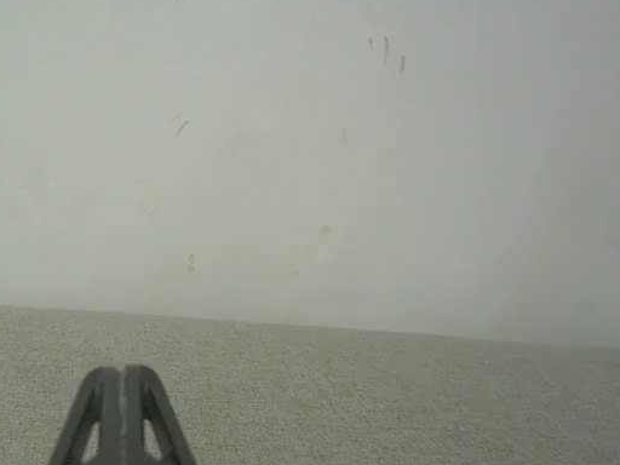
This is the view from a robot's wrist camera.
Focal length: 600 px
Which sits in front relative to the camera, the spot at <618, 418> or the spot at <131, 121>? spot at <618, 418>
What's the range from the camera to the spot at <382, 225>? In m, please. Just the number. 0.624
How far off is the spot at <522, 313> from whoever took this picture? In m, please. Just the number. 0.720
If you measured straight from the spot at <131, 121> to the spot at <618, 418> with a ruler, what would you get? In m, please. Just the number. 0.415
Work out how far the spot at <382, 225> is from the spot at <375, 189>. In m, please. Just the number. 0.039
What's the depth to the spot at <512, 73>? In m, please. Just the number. 0.595
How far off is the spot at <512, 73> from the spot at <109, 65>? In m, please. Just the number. 0.350
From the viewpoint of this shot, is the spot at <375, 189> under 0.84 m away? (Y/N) Y
